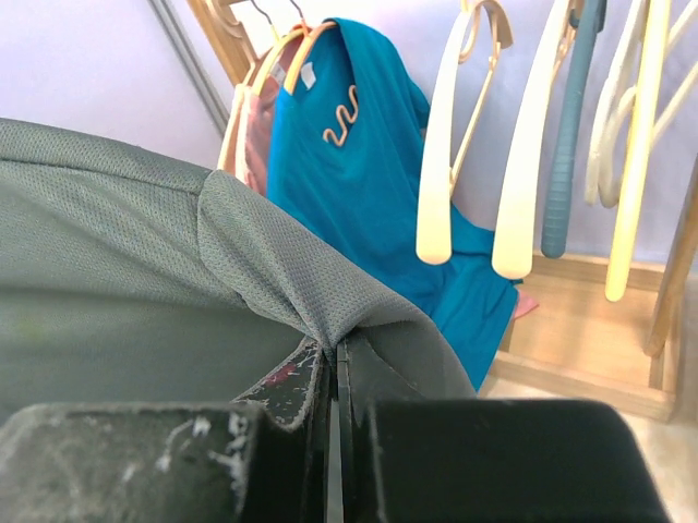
Let me know the depth of the point at (x=408, y=232).
[a] 67.8 centimeters
[b] 223.3 centimeters
[c] 123.0 centimeters
[a]

What is the distance between the camera and the point at (x=320, y=210)?
[a] 124.6 centimeters
[b] 48.4 centimeters
[c] 77.6 centimeters
[d] 30.2 centimeters
[b]

Depth to the point at (x=628, y=50), please.
[a] 50.7 centimeters
[b] 170.0 centimeters
[c] 92.9 centimeters
[d] 27.7 centimeters
[d]

Give the 3D distance separating the point at (x=628, y=50) and the point at (x=360, y=174).
[a] 59.4 centimeters
[b] 103.6 centimeters
[c] 34.1 centimeters
[c]

Which one is less deep in the scene, the point at (x=560, y=154) or the point at (x=201, y=246)?
[a] the point at (x=201, y=246)
[b] the point at (x=560, y=154)
[a]

distance camera the point at (x=360, y=174)
[a] 40.1 centimeters
[b] 81.9 centimeters
[c] 117.1 centimeters
[d] 57.3 centimeters
[d]

How far are the point at (x=305, y=269) and the point at (x=320, y=210) from each other?
[a] 25.8 centimeters
[b] 36.3 centimeters
[b]

Estimate the true distance between the point at (x=408, y=232) and the point at (x=201, y=246).
[a] 38.0 centimeters
[b] 55.7 centimeters
[b]

